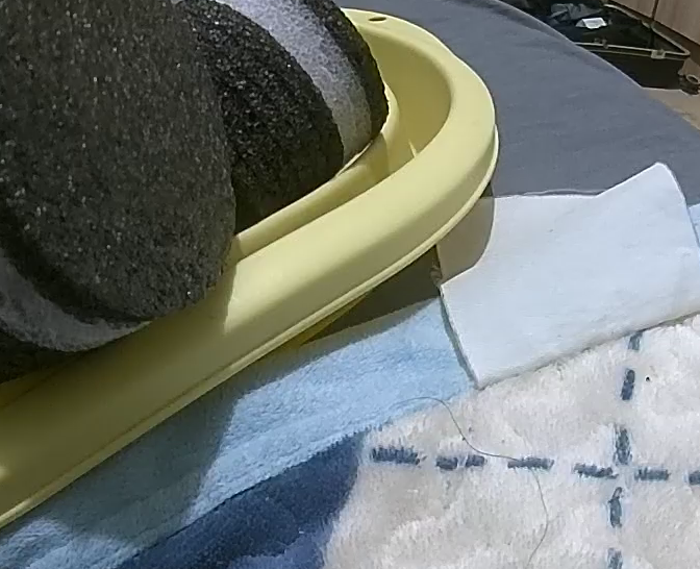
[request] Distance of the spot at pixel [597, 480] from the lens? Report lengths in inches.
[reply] About 4.4 inches from the camera.
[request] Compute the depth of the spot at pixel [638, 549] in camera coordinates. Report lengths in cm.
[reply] I'd estimate 9.8 centimetres.
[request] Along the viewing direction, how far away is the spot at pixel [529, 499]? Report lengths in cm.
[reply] 11.0 centimetres from the camera.
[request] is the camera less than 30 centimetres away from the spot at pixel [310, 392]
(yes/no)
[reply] yes
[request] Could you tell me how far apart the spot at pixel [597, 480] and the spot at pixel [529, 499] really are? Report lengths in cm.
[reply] They're about 1.4 centimetres apart.
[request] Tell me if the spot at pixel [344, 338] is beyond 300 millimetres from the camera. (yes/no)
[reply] no
